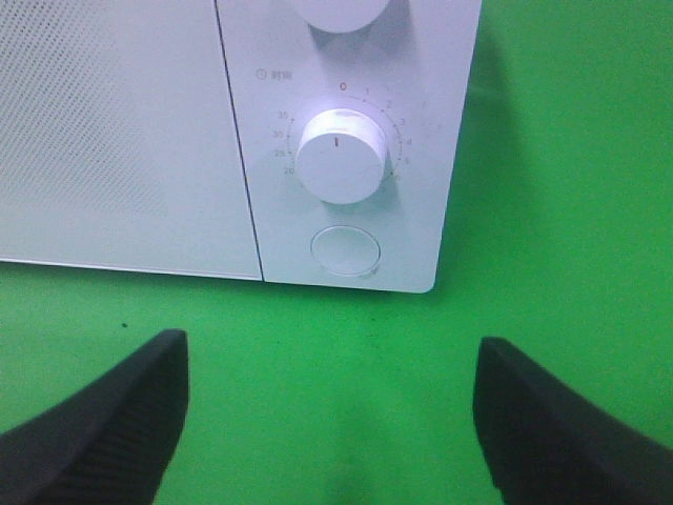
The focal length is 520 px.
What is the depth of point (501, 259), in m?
0.33
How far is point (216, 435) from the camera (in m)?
0.24
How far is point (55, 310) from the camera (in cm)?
29.7
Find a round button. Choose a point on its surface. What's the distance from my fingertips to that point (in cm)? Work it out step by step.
Where the fingertips would meet: pixel (337, 370), depth ≈ 12.0 cm
Round button: pixel (347, 250), depth ≈ 26.4 cm
Ahead = object depth - fingertip depth = 26.4 - 12.0 = 14.4 cm
Right of the fingertips ≈ 0.5 cm
Down from the fingertips ≈ -2.2 cm
Distance = √(ahead² + right² + down²) = √(14.4² + 0.5² + (-2.2)²) = 14.6 cm
